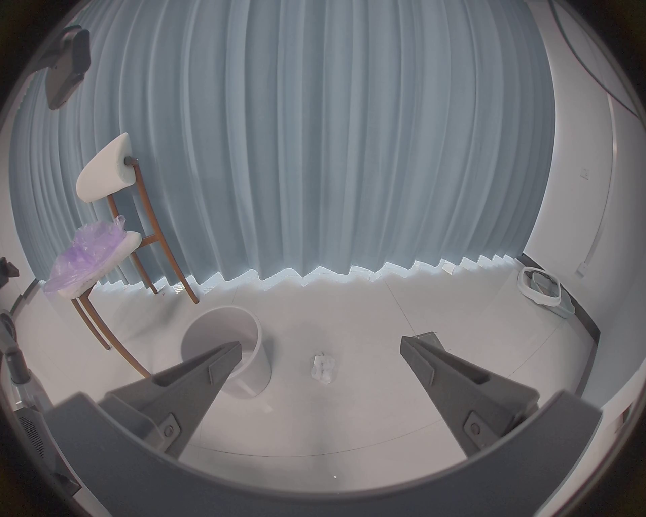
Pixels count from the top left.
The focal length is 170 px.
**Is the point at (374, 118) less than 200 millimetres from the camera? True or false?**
false

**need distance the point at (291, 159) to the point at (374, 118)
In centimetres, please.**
Looks like 37.5 centimetres.

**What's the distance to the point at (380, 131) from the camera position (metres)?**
Depth: 0.591 metres.

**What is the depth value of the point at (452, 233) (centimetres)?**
86.1 centimetres, roughly.

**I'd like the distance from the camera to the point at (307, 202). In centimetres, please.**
The point at (307, 202) sits about 71.0 centimetres away.

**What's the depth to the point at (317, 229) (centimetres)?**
It's 84.8 centimetres away.

